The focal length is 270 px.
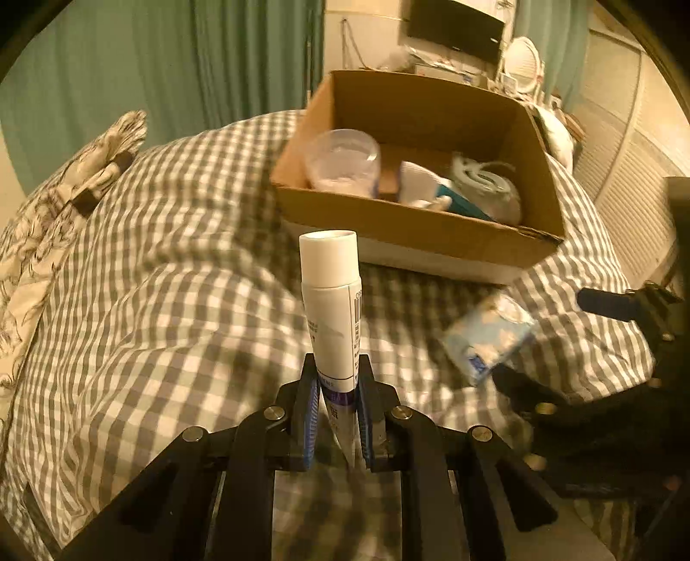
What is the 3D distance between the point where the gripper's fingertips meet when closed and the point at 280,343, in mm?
50

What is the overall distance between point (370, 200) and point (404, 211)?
0.022 meters

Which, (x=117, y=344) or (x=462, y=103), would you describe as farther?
(x=462, y=103)

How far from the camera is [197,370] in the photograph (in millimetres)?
129

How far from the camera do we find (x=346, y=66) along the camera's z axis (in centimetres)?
135.3

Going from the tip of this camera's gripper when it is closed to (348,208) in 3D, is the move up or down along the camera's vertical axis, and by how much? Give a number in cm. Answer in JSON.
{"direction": "up", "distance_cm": 9.1}

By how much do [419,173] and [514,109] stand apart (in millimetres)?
151

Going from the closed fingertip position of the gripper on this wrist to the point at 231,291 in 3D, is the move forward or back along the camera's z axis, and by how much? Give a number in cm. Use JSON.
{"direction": "forward", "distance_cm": 5.6}

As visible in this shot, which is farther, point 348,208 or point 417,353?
point 417,353

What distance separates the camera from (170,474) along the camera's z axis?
0.050 metres

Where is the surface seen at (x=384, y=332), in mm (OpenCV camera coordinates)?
(41, 31, 214)

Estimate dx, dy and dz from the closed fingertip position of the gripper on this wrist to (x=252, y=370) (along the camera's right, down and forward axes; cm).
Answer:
(-4.6, 0.8, 1.1)

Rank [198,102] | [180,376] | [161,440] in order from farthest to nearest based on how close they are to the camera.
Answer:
[198,102]
[180,376]
[161,440]

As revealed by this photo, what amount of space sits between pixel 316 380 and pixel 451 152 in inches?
12.73

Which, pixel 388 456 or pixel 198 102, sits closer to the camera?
pixel 388 456

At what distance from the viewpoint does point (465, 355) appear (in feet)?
0.600

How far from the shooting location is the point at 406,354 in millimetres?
205

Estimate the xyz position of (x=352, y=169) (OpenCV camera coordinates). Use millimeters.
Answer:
(15, -108, 210)

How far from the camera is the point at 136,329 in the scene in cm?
16.3

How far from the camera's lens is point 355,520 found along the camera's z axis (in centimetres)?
9.6

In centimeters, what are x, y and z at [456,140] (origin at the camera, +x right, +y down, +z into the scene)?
(15.0, -19.2, 26.2)

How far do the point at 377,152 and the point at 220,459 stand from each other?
0.753ft

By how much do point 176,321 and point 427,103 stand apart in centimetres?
32.2

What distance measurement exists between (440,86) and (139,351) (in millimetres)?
359

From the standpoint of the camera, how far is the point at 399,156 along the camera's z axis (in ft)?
0.947

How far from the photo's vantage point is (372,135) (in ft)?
0.955

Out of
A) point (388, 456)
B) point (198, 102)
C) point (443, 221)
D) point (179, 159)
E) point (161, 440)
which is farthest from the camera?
point (198, 102)
